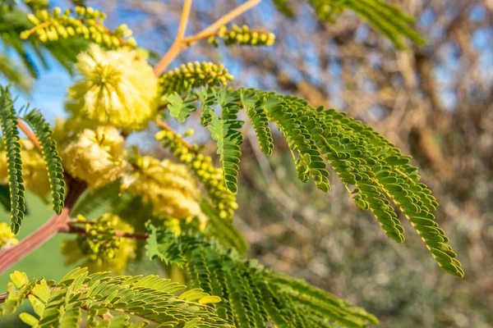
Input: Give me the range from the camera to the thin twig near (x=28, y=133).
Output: ~11.1 inches
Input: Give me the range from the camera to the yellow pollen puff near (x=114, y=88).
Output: ~11.2 inches
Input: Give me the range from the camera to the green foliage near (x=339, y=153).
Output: ~9.5 inches
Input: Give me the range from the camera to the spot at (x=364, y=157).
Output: ~9.6 inches
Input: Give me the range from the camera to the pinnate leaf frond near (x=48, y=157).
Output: ~10.5 inches
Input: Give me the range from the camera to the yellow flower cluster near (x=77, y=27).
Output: ~12.0 inches
